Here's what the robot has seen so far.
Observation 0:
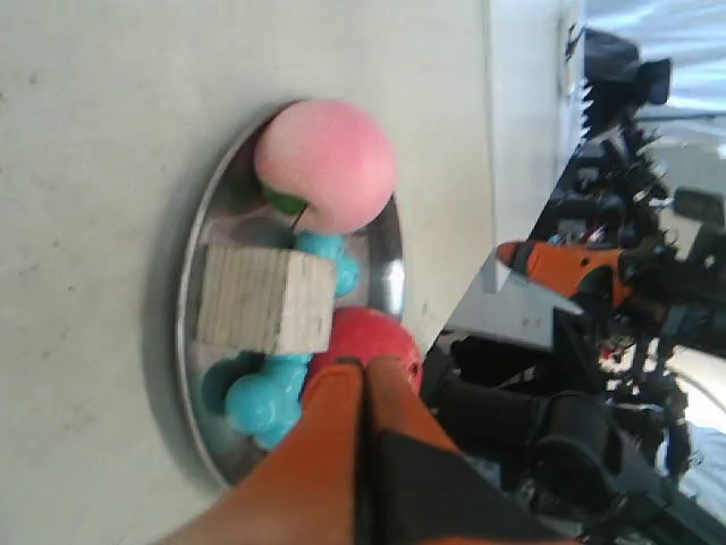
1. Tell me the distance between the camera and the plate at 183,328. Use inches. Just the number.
9.7
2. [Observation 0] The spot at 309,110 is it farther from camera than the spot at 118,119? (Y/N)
Y.
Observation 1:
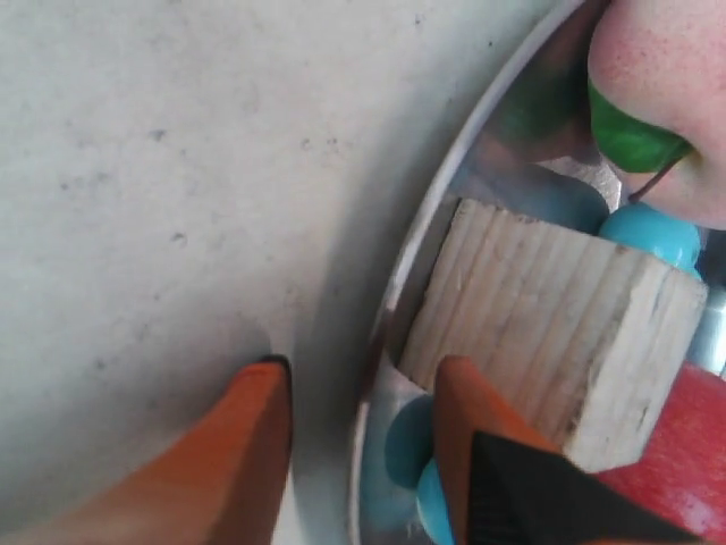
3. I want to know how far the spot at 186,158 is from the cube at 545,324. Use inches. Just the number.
3.2
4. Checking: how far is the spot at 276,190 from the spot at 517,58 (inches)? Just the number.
2.4
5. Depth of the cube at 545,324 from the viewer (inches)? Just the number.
4.8
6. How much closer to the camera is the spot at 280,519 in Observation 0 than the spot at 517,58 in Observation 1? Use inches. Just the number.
2.4
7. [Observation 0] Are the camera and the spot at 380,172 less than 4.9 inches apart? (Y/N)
N.
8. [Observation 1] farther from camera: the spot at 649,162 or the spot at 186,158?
spot at 649,162
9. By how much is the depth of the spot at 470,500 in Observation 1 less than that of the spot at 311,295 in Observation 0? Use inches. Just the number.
7.4
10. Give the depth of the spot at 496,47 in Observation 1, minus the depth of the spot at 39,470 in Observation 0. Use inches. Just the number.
-2.6
